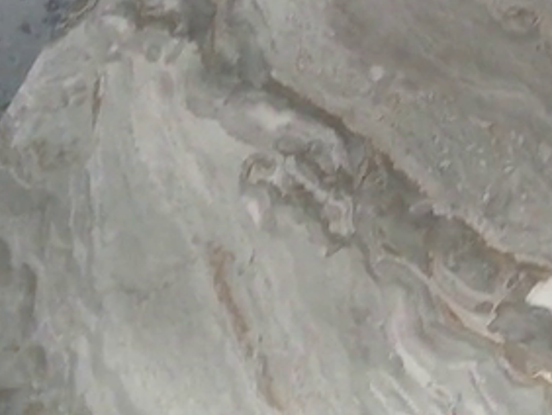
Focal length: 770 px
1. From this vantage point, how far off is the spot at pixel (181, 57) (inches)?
23 in.
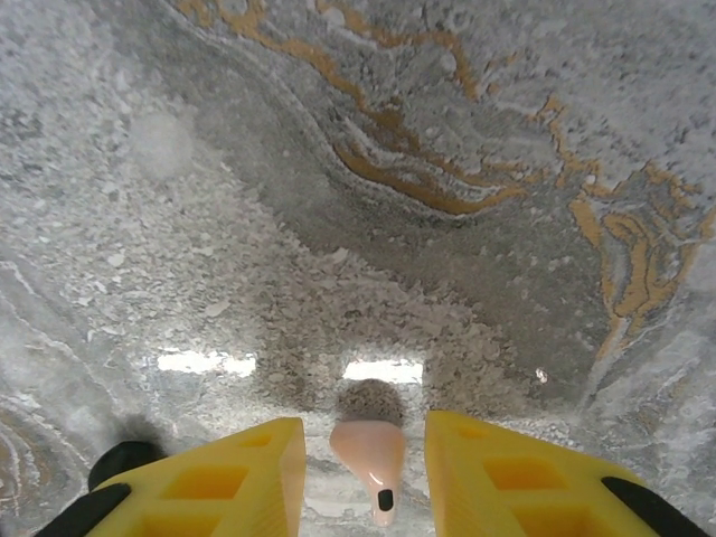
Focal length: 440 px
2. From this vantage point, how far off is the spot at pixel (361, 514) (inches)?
4 in.
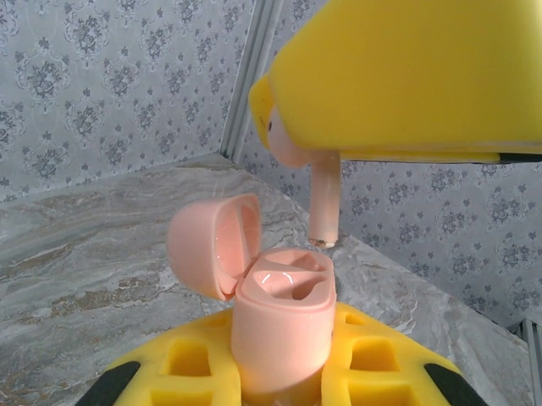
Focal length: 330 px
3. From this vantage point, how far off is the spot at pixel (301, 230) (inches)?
25 in.
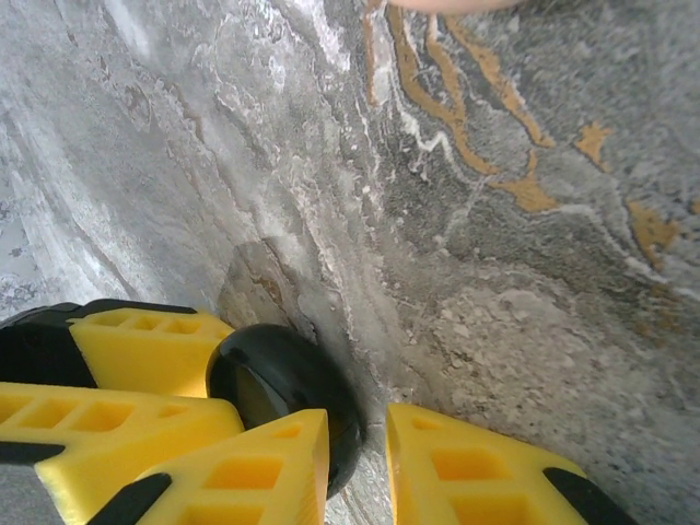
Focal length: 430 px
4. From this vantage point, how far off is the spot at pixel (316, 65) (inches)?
3 in.
